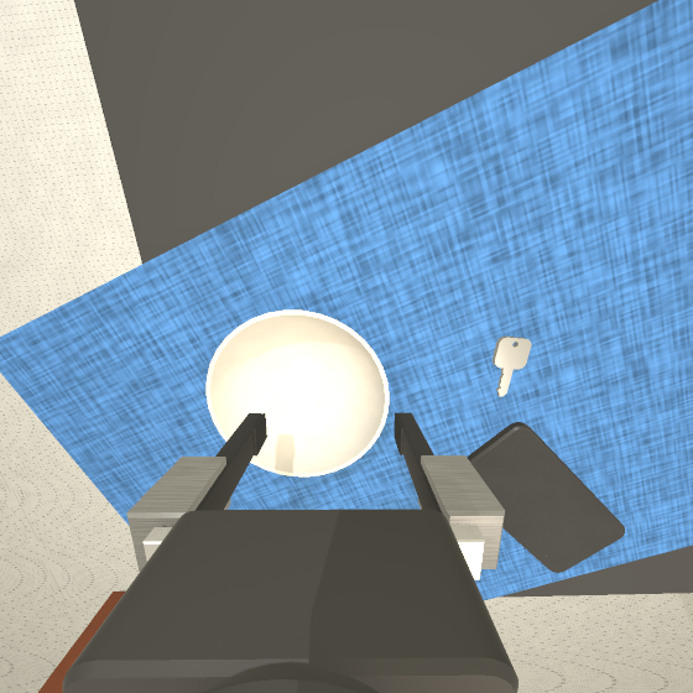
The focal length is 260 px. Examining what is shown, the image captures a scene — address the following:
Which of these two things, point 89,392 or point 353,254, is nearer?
point 353,254

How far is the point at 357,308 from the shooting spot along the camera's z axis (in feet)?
0.621

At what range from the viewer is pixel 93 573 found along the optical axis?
1.218 m

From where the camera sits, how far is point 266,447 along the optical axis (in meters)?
0.203

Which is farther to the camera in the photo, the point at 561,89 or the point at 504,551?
the point at 504,551

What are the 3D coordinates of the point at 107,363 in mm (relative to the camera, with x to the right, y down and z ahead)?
(-186, 13, 204)

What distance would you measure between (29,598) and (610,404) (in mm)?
2357

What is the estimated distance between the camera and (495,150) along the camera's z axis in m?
0.161

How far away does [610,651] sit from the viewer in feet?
4.290

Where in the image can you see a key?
(510,359)

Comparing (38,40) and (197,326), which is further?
(38,40)

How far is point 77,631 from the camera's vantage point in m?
1.334

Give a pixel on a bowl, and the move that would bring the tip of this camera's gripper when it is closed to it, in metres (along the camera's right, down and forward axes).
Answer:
[300, 391], offset (-0.026, -0.015, 0.037)

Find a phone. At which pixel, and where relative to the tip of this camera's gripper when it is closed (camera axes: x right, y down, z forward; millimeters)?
(543, 499), offset (177, 80, 56)

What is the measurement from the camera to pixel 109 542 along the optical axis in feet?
3.819

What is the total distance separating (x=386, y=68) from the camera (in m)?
0.153

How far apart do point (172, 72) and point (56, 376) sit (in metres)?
0.231

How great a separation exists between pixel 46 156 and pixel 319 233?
113.4 centimetres

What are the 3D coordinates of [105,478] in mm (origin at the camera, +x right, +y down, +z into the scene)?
(-215, 118, 234)

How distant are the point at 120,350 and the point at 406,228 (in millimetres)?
230
